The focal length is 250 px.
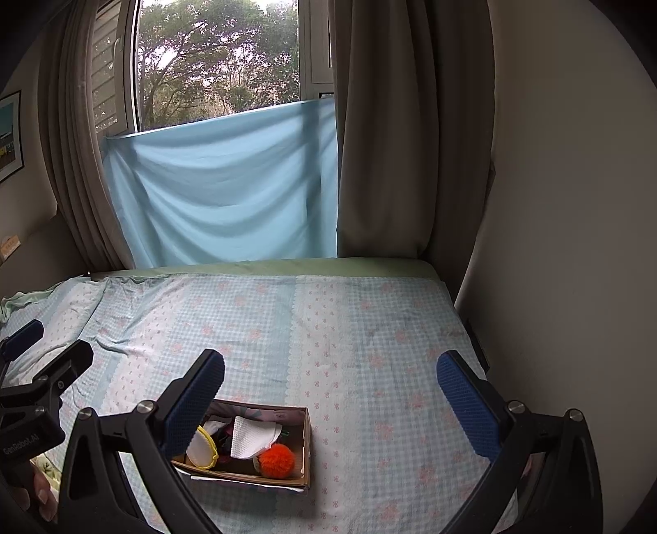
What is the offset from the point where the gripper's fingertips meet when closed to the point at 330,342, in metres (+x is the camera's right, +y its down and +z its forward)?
(0.005, 0.135, 0.570)

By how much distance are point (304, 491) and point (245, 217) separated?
43.35 inches

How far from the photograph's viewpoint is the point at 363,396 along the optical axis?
56.7 cm

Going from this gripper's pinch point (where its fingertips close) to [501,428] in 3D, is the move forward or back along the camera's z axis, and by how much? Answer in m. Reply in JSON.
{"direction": "back", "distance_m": 0.071}

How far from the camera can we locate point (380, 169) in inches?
31.01

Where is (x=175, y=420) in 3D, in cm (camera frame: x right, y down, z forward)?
(-5.3, 4.8, 6.6)

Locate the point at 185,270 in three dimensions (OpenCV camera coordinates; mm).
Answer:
(-626, -48, 977)

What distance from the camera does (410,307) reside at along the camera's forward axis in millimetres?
782

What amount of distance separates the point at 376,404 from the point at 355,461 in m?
0.152

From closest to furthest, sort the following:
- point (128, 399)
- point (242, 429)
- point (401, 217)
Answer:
point (242, 429) → point (128, 399) → point (401, 217)

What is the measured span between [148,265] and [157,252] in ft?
0.440

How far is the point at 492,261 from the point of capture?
77.5cm

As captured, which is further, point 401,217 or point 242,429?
point 401,217

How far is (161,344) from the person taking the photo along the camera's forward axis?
67.9 centimetres

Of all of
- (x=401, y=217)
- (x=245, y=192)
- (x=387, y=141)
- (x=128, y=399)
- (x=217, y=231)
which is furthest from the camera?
(x=217, y=231)

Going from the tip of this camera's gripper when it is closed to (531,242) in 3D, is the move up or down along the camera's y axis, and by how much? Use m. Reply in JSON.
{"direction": "up", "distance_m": 0.149}

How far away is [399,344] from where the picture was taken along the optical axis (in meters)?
0.679

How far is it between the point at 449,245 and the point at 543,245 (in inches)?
17.52

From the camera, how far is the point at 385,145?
730 millimetres

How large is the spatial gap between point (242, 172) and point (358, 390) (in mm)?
967

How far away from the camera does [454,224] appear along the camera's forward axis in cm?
87.6

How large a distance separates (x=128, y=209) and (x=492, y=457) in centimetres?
159.4

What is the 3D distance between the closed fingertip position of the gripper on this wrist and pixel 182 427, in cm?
8.3

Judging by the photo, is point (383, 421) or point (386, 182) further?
point (386, 182)

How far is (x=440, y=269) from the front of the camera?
1006 millimetres

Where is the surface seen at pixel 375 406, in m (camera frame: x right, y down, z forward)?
(0.112, 0.297, 0.541)

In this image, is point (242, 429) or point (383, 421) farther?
point (383, 421)
